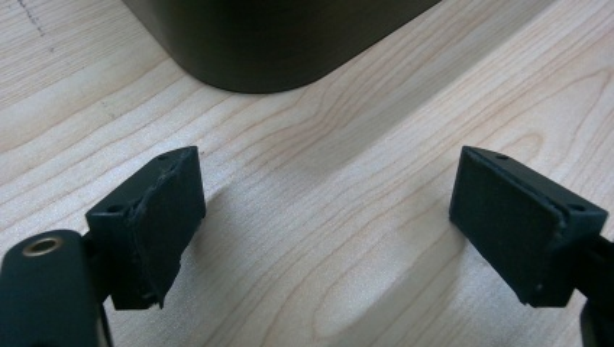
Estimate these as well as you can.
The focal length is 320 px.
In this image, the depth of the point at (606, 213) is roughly 0.059 m.
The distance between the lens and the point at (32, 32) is 0.131 m.
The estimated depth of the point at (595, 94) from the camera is 0.122 m.
